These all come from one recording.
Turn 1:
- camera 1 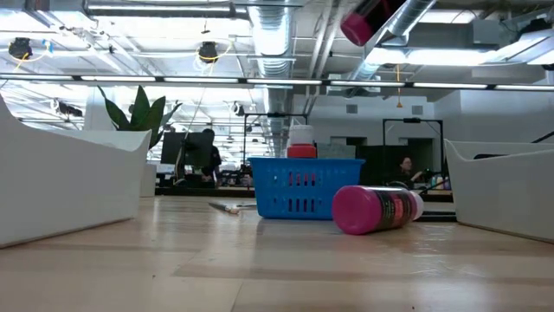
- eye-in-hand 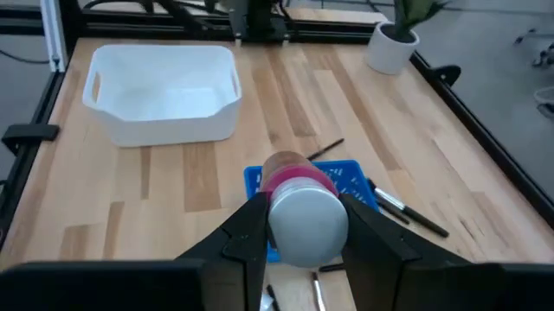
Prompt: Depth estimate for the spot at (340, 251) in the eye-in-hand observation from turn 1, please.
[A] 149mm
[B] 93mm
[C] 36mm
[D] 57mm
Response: B

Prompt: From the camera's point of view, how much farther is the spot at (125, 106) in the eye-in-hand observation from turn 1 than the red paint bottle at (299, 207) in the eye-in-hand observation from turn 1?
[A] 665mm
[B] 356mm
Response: B

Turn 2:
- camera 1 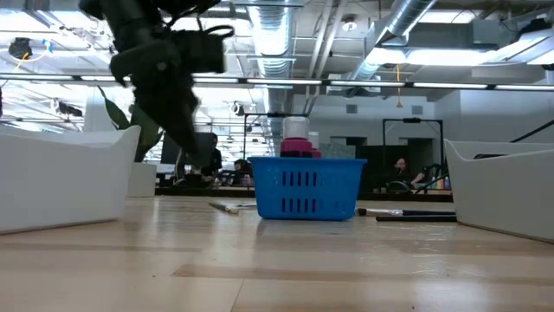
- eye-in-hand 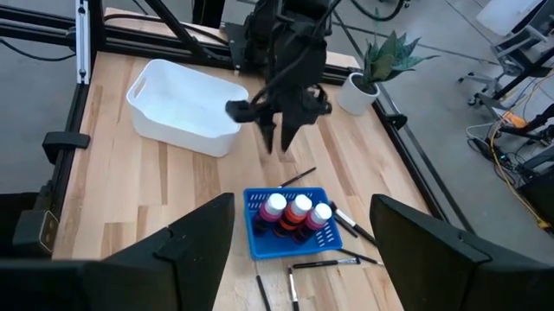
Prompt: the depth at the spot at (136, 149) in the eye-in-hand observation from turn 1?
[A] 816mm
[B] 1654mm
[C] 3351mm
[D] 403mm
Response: D

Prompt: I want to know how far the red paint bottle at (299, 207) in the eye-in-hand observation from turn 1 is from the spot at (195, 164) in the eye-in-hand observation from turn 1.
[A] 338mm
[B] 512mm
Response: A

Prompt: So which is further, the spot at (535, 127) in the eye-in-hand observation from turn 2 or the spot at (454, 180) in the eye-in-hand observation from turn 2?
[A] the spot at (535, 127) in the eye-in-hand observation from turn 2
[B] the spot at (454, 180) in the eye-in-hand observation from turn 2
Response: A

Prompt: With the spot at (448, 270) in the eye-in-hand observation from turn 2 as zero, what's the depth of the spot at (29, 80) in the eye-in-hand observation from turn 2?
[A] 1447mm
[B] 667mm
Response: A

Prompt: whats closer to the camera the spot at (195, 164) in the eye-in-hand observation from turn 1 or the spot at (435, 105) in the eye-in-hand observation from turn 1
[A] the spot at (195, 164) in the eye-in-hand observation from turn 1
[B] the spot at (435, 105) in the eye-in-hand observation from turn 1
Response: A

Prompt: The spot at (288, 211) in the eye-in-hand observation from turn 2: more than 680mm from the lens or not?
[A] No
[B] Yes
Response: A

